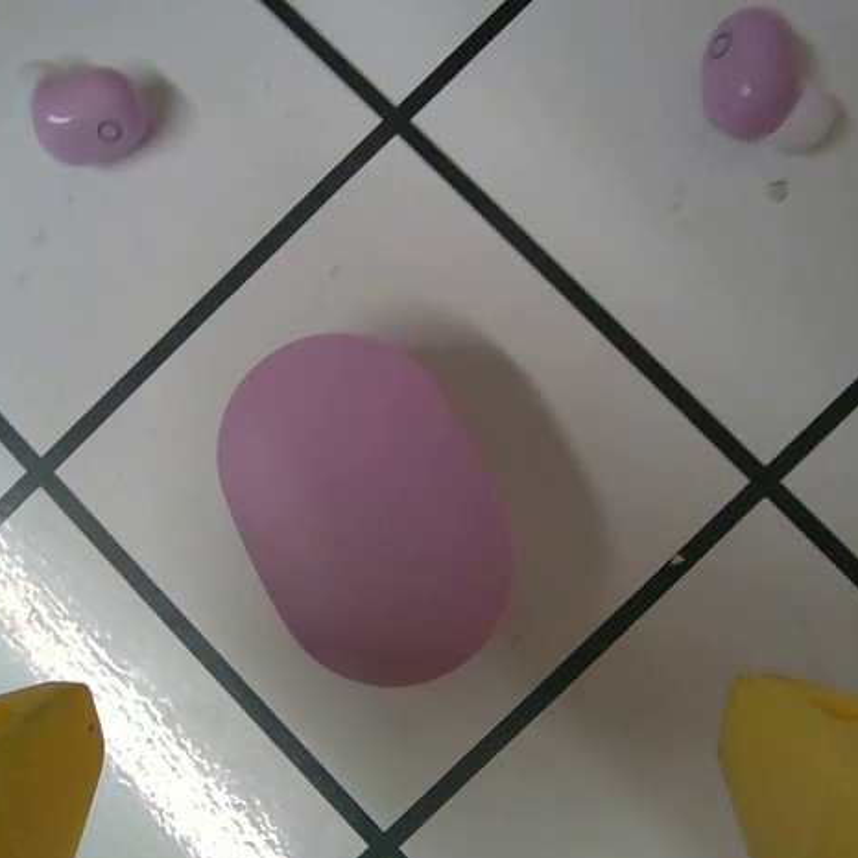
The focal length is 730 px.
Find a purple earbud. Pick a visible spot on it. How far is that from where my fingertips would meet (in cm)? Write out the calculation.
Where the fingertips would meet: at (408, 719), depth ≈ 9.3 cm
Purple earbud: at (87, 109), depth ≈ 13.5 cm
Ahead = object depth − fingertip depth = 13.5 − 9.3 = 4.2 cm
Right of the fingertips ≈ -5.9 cm
Down from the fingertips ≈ -9.8 cm
Distance = √(ahead² + right² + down²) = √(4.2² + (-5.9)² + (-9.8)²) = 12.2 cm
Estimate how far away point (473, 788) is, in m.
0.137
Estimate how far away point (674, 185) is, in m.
0.139
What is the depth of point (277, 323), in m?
0.144
